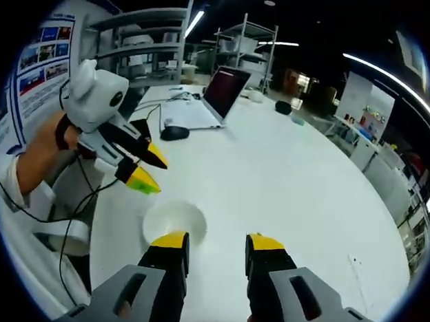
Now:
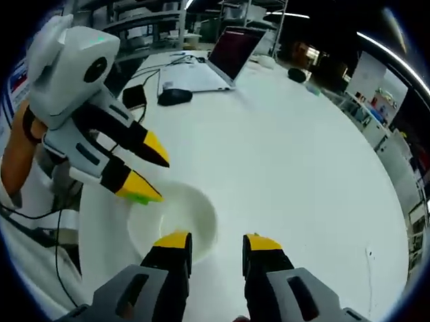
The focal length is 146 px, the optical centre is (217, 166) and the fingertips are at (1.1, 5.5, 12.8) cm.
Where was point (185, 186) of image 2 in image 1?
[183, 201]
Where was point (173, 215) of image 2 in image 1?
[173, 224]
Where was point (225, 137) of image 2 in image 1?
[216, 168]
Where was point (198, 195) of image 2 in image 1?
[192, 208]
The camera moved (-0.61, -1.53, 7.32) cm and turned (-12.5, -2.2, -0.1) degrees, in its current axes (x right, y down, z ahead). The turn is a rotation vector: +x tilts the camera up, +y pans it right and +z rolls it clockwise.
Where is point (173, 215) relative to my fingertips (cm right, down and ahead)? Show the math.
Match in image 1: (173, 224)
Lens distortion: too large to triangulate
Estimated depth ≈ 18.3 cm
Right of the camera ≈ -5.8 cm
Down from the camera ≈ 6.7 cm
Offset = (right, down, depth) - fingertips = (-5.8, 6.7, 18.3) - (1.1, 5.5, 12.8) = (-6.9, 1.2, 5.5) cm
Between the fingers? no
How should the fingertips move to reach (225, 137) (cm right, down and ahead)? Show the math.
Match in image 1: (216, 168)
Lens distortion: small
Without the rotation = (216, 168) rotated by (12.5, 2.2, 0.1) degrees = (222, 136)
Shift in x = 222 - 225 = -3 px, too small to triangulate
Estimated depth ≈ 30.8 cm
Right of the camera = (x - centre x) × depth / focal length = (225 - 217) × 30.8 / 146 = 1.7 cm
Down from the camera = (y - centre y) × depth / focal length = (137 - 166) × 30.8 / 146 = -6.1 cm
Offset = (right, down, depth) - fingertips = (1.7, -6.1, 30.8) - (1.1, 5.5, 12.8) = (0.6, -11.6, 18.0) cm
Between the fingers? no
